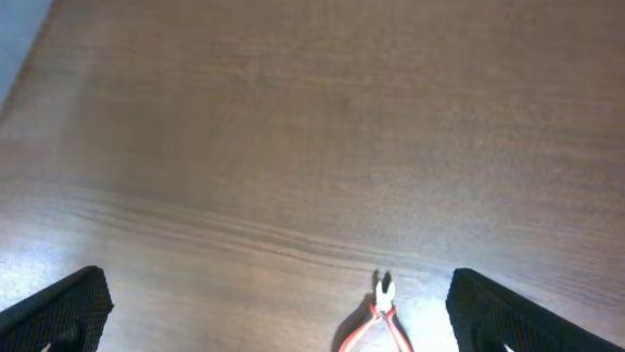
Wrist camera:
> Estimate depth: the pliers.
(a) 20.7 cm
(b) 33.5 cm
b
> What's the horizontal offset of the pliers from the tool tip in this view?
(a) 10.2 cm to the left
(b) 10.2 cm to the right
b
